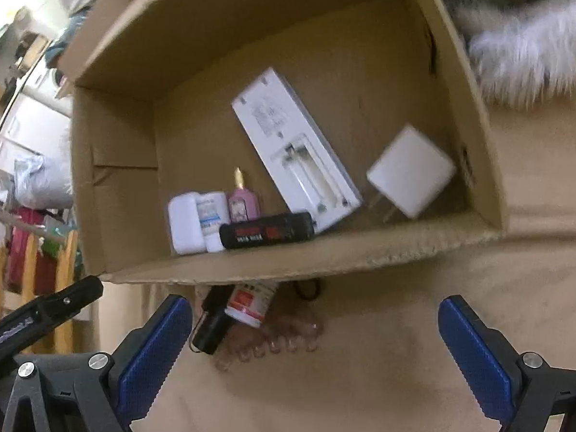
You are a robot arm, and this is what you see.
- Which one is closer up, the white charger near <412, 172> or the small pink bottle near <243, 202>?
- the white charger
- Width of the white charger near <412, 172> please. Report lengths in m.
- 0.042 meters
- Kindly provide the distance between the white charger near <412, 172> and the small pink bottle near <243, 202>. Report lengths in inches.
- 5.1 inches
